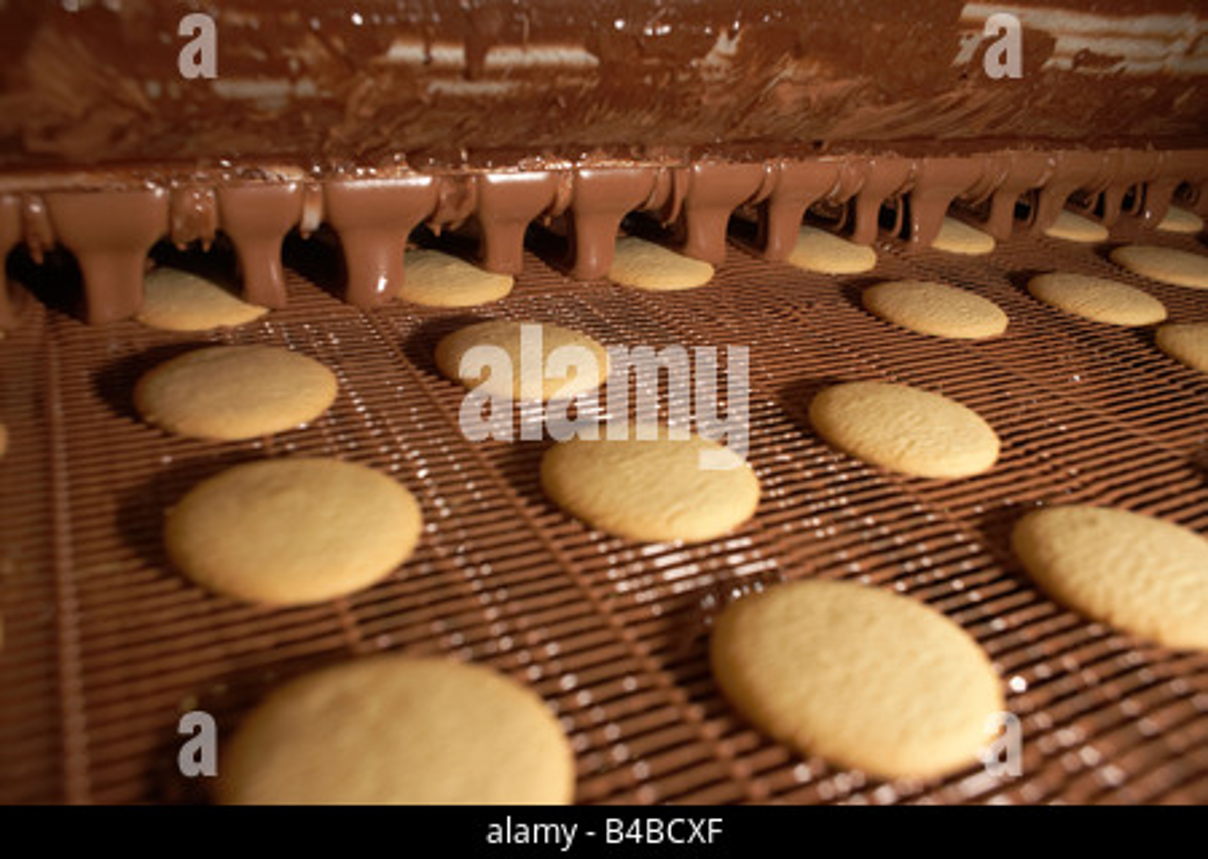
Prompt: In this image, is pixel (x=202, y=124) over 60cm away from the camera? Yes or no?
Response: No.

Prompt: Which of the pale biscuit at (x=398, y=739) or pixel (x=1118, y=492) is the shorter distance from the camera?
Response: pale biscuit at (x=398, y=739)

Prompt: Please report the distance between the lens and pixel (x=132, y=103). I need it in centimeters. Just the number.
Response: 26.4

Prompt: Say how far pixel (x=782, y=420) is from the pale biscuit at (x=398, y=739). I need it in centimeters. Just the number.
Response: 12.6

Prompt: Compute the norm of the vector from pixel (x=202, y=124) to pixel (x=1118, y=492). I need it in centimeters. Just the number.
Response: 21.4

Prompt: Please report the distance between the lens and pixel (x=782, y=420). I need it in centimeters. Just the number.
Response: 29.0

